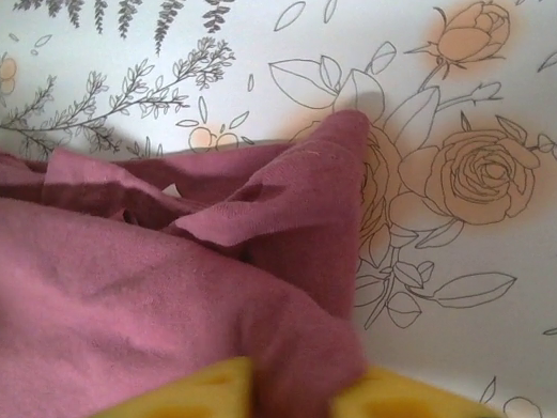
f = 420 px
What is the distance between the camera and the surface at (124, 307)? Tell me briefly.
Roughly 10.3 centimeters.
In this image, which is closer: the surface at (120, 175) or the surface at (476, 335)? Tell me briefly.
The surface at (476, 335), I think.
Depth estimate for the surface at (62, 153), please. Answer in a sentence.
Its depth is about 14.1 centimeters.
How much distance separates the camera from the surface at (277, 306)? Tell me briefly.
Around 8.9 centimeters.
